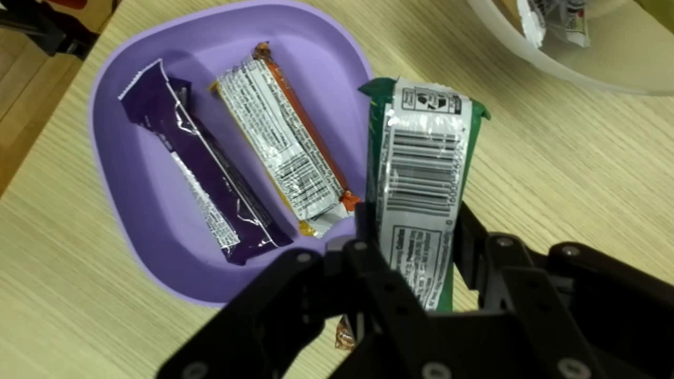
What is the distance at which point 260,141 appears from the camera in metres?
0.24

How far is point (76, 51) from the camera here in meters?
0.31

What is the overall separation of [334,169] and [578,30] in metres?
0.16

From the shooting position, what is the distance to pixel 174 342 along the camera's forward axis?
302 millimetres

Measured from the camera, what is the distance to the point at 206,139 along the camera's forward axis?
0.24m

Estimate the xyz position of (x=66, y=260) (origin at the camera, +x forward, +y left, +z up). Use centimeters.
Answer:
(29.3, 20.8, -5.7)

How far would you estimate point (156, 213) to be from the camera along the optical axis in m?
0.28

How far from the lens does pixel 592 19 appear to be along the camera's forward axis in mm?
240

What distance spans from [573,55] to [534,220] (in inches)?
4.36

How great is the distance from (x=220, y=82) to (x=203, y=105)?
0.03m

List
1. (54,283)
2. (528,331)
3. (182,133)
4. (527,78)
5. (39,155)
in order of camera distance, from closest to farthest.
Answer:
(528,331) < (182,133) < (527,78) < (39,155) < (54,283)

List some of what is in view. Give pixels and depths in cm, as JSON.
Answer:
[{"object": "tray", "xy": [152, 206], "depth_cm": 27.3}, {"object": "green bar", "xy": [425, 168], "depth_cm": 14.6}, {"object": "table", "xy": [552, 173], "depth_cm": 26.1}]

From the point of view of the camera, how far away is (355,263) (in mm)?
114

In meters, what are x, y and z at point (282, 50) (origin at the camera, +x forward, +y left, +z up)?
(0.252, 0.038, 0.088)

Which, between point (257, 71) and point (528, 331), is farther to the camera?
point (257, 71)

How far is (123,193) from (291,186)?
115 millimetres

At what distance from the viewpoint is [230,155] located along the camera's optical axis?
0.27 meters

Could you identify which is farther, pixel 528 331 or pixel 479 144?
pixel 479 144
